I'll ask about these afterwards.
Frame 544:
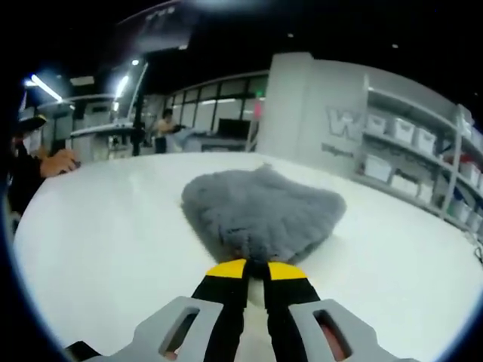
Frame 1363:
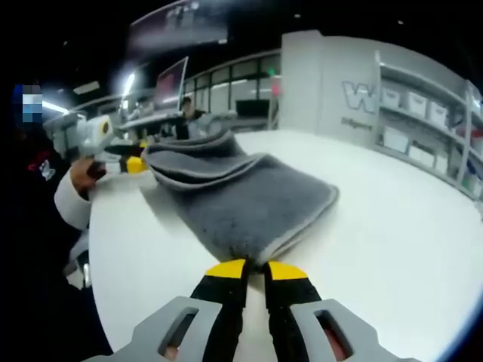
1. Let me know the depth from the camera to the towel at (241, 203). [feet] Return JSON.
{"result_ft": 0.6}
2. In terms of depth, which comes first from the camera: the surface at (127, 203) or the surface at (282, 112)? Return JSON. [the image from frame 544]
{"result": "surface at (127, 203)"}
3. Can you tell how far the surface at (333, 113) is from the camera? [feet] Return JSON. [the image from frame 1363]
{"result_ft": 7.2}
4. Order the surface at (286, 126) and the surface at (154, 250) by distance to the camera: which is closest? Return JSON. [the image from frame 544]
{"result": "surface at (154, 250)"}
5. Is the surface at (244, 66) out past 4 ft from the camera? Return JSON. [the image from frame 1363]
{"result": true}
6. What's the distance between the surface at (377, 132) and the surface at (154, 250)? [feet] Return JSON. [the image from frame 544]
{"result_ft": 7.3}
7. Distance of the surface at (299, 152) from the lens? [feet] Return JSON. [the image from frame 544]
{"result_ft": 8.4}
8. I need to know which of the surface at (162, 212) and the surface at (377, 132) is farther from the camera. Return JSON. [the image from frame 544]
{"result": "surface at (377, 132)"}
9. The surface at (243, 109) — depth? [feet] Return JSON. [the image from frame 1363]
{"result_ft": 10.6}
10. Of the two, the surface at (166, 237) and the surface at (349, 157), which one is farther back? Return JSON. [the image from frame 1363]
{"result": "surface at (349, 157)"}
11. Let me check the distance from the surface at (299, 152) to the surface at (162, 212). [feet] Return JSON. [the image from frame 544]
{"result_ft": 8.5}
